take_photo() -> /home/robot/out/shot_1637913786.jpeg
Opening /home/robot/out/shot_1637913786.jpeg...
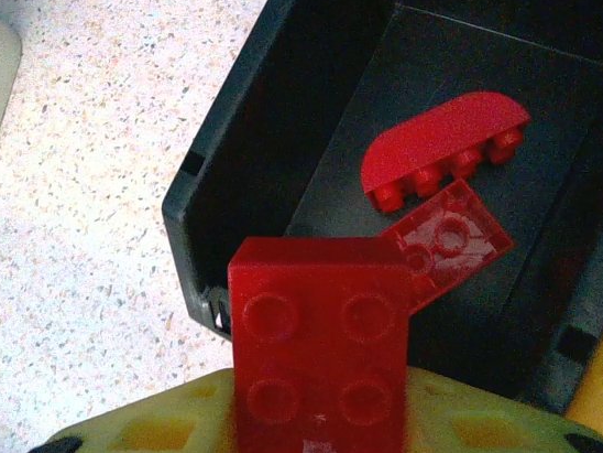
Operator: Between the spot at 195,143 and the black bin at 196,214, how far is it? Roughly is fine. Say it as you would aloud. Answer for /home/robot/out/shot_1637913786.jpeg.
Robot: Twenty-two millimetres
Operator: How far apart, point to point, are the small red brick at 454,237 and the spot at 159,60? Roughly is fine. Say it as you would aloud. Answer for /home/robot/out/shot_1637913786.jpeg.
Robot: One hundred eighty-seven millimetres
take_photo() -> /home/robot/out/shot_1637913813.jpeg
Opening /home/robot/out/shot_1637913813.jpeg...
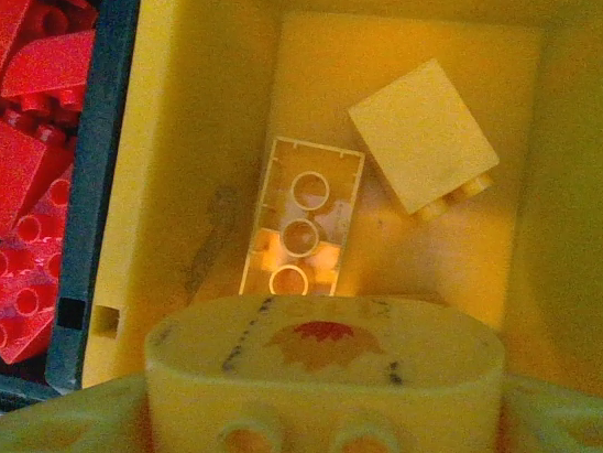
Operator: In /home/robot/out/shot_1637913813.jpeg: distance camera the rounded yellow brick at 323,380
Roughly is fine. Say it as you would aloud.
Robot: Sixty-one millimetres
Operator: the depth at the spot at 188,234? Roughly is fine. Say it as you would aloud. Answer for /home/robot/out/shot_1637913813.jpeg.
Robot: One hundred seventeen millimetres
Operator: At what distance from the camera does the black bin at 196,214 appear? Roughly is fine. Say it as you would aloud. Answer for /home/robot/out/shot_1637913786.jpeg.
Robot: One hundred thirty-five millimetres
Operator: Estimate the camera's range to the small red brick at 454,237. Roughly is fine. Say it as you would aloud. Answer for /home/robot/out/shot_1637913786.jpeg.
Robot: One hundred fifty-seven millimetres
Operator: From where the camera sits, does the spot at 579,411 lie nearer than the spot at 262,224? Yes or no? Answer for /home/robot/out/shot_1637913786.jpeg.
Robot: Yes
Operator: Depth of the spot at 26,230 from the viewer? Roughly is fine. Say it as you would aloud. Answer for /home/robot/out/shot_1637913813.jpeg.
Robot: One hundred thirty-nine millimetres
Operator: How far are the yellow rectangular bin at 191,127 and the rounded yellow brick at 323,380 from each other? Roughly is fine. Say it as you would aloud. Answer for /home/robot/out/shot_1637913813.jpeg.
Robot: Seventy-five millimetres
